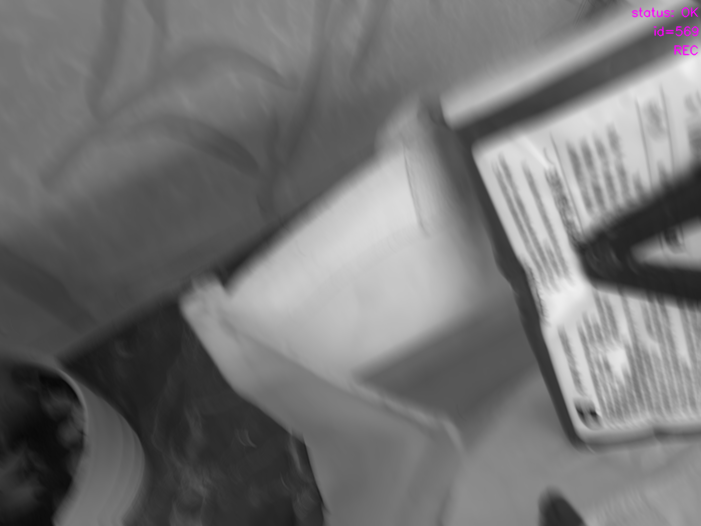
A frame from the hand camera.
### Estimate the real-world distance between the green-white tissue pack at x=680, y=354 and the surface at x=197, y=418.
14.4 in

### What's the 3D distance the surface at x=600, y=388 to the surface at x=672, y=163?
3.1 in

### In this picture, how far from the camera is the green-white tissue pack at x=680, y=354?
4.7 in

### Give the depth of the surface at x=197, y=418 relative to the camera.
14.9 in

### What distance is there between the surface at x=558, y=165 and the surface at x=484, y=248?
2.0 in

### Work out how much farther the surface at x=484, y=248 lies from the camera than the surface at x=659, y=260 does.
1.7 in

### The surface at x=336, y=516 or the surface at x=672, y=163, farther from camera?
the surface at x=336, y=516

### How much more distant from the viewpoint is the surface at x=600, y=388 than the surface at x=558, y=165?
1.0 in

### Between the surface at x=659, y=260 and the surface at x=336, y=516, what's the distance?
5.3 in

